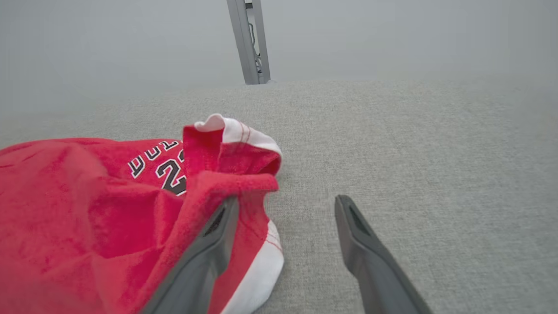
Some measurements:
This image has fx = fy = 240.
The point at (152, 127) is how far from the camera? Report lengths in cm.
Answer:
The camera is 26 centimetres from the point at (152, 127).
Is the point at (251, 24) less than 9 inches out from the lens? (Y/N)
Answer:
N.
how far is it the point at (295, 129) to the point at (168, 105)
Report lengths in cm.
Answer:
roughly 18 centimetres
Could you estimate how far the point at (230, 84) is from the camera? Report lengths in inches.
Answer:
25 inches, roughly.
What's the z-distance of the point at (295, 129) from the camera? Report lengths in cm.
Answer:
23 centimetres from the camera.
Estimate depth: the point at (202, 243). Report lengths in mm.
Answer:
It's roughly 76 millimetres from the lens.
